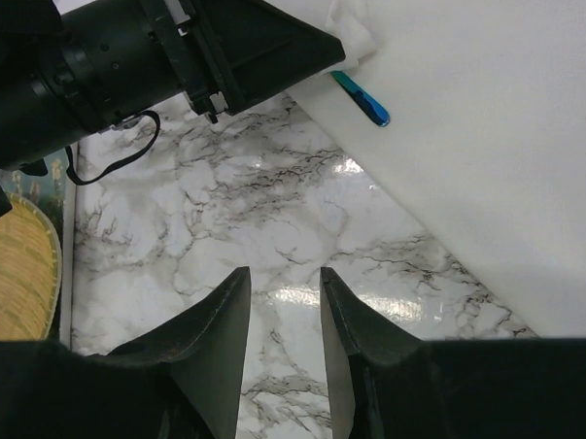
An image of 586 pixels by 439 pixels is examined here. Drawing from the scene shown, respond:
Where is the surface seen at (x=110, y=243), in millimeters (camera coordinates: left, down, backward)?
(202, 26, -423)

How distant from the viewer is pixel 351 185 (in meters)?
0.283

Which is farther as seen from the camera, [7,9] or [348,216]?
[348,216]

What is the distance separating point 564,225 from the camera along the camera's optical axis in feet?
0.720

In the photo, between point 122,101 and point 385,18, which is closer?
point 122,101

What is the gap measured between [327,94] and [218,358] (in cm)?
23.7

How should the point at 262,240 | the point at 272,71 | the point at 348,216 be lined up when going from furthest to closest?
the point at 262,240 → the point at 348,216 → the point at 272,71

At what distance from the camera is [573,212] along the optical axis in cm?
21.7

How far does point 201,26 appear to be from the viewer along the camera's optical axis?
0.620 feet

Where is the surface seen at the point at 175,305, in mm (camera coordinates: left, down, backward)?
(117, 86, -379)

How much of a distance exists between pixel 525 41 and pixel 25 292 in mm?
578

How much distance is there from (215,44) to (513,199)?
19.5cm

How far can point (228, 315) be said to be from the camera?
104 mm

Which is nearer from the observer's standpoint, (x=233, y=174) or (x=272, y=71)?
(x=272, y=71)

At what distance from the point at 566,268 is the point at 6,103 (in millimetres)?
310

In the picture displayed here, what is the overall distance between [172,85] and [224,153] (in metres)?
0.129

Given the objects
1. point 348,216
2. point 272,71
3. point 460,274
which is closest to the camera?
point 272,71

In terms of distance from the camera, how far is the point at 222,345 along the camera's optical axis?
9.6cm

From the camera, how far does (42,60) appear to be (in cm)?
17.9

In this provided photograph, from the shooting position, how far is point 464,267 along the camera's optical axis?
0.247 metres

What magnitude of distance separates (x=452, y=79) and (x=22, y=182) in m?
0.512

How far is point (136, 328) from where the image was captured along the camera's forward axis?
411 millimetres

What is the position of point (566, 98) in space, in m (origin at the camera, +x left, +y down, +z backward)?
(-0.158, -0.070, -0.216)
